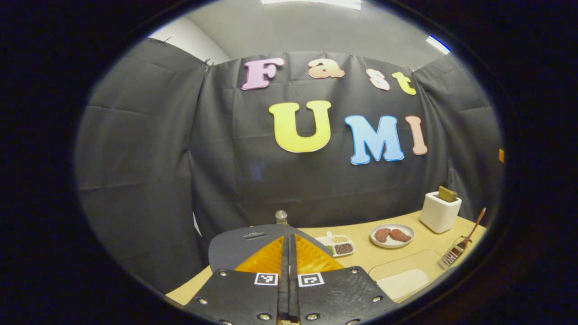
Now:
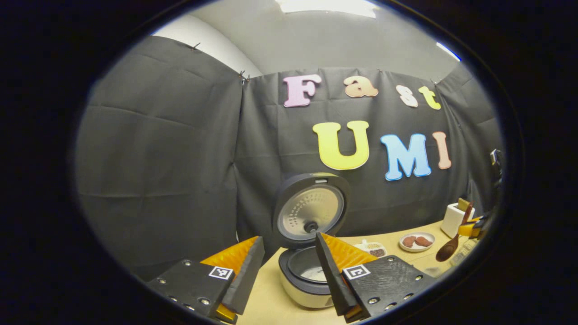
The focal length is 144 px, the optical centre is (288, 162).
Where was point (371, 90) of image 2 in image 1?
[337, 71]
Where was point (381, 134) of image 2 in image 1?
[345, 115]
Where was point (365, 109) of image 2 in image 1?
[329, 90]
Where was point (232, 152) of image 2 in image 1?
[188, 139]
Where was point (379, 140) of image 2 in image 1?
[343, 121]
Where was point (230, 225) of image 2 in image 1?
[186, 213]
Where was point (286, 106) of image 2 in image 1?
[243, 89]
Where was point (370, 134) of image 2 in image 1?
[333, 114]
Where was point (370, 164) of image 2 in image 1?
[333, 146]
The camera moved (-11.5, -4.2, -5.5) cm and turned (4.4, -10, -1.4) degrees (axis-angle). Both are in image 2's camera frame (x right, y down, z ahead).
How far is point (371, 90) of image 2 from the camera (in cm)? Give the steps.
Match in image 1: (337, 71)
Lens distortion: too large to triangulate
Estimated depth ≈ 77.1 cm
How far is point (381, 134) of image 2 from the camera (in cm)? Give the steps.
Match in image 1: (345, 115)
Lens distortion: too large to triangulate
Estimated depth ≈ 71.5 cm
